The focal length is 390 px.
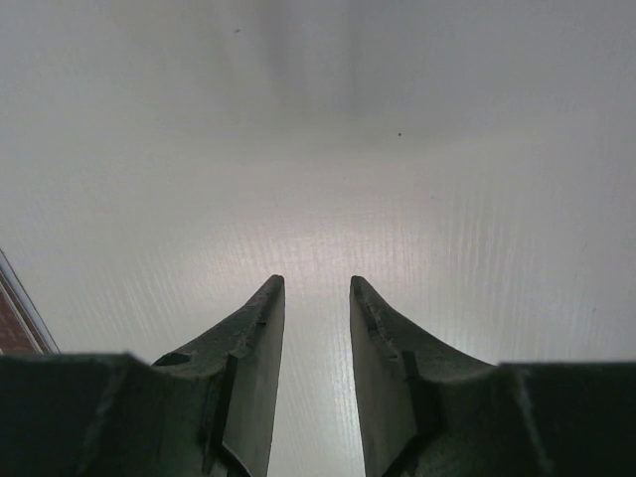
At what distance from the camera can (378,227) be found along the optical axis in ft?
0.658

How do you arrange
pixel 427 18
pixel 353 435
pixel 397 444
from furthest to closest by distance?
pixel 353 435 > pixel 427 18 > pixel 397 444

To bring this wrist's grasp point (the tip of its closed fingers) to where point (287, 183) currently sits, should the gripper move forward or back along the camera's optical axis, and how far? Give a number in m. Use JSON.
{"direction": "forward", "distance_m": 0.043}

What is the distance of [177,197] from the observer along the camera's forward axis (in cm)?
20.0

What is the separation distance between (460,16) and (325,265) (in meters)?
0.131

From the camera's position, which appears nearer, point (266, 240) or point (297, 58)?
point (297, 58)

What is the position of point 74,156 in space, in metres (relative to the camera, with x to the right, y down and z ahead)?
(-0.124, -0.041, 0.193)

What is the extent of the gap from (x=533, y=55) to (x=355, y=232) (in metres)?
0.110

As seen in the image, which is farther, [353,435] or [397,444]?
[353,435]

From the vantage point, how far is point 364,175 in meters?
0.189

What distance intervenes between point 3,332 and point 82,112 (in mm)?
165

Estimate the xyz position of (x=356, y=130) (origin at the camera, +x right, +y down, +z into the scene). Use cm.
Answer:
(1.6, -5.0, 17.9)

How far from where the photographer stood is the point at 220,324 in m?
0.097

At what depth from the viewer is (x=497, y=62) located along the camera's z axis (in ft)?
0.534

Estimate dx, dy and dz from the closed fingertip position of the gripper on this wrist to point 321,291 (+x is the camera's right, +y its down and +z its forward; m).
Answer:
(0.002, 0.013, 0.071)

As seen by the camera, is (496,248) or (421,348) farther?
(496,248)

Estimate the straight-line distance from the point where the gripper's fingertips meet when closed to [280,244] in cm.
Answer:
6.4

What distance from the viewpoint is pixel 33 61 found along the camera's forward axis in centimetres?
17.3

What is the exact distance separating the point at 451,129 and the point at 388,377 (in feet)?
0.464

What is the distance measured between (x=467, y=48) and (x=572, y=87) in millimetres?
50

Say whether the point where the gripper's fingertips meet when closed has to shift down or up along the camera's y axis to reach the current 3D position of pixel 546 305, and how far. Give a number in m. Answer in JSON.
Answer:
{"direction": "down", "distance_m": 0.021}

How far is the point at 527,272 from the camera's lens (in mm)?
208

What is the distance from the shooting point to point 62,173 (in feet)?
0.647

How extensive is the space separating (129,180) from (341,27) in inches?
4.97

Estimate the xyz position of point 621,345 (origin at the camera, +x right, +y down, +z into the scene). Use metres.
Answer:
(0.176, 0.063, 0.225)

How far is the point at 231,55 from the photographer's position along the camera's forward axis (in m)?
0.168

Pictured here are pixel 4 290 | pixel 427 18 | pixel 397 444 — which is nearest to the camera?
pixel 397 444
